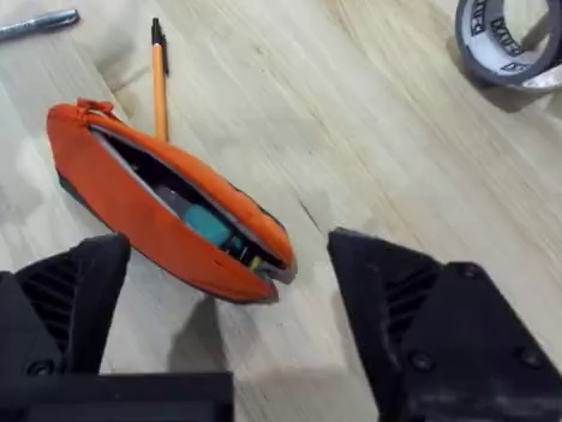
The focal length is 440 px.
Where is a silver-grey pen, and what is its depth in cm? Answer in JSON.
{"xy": [54, 19], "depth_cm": 45.9}
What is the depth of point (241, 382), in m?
0.351
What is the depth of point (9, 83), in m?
0.452
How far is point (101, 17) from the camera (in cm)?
46.6
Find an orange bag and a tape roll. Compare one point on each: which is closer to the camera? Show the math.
Orange bag: pixel (126, 166), depth ~ 31.3 cm
Tape roll: pixel (504, 64), depth ~ 37.6 cm
Compare the depths: 31.3 < 37.6
Closer to the camera: orange bag
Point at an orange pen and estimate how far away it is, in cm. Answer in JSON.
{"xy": [157, 37], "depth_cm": 44.2}
